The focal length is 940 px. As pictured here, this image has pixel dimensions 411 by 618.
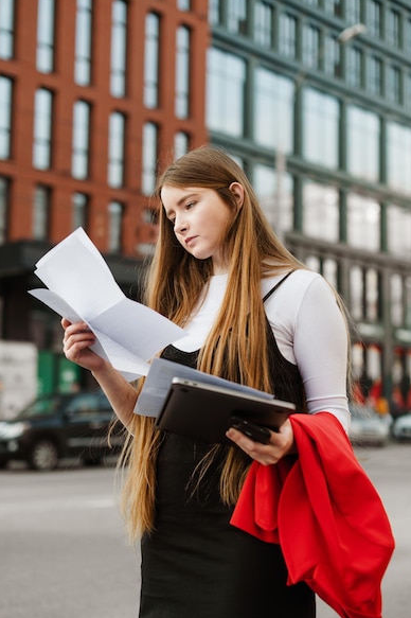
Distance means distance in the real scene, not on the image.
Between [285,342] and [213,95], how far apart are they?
132 ft

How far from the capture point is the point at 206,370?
228 centimetres

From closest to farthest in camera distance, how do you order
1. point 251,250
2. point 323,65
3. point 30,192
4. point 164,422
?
point 164,422 < point 251,250 < point 30,192 < point 323,65

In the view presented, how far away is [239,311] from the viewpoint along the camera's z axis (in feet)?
7.61

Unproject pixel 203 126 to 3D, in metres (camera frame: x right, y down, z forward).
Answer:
(-0.07, -7.71, 39.97)

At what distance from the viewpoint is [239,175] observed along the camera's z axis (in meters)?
2.49

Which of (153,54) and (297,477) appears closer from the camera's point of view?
(297,477)

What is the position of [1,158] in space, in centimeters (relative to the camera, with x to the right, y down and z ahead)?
(-688, -507, 3181)

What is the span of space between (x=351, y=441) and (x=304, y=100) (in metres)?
46.7

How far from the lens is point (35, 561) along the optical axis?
7.76 metres

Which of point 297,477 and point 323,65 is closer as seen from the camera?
point 297,477

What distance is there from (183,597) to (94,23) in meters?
35.7

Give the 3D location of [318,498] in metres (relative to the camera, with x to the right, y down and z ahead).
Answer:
(0.24, 0.41, 2.01)

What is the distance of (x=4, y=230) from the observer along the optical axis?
3197cm

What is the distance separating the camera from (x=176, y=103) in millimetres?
38756

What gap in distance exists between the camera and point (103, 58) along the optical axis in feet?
117

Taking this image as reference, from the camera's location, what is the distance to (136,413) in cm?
242

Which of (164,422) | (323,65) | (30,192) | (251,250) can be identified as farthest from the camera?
(323,65)

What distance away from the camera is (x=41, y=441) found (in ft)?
60.8

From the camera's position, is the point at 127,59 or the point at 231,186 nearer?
the point at 231,186

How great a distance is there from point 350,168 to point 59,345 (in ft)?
76.3

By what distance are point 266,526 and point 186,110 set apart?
38.4m

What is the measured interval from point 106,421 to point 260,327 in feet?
58.4
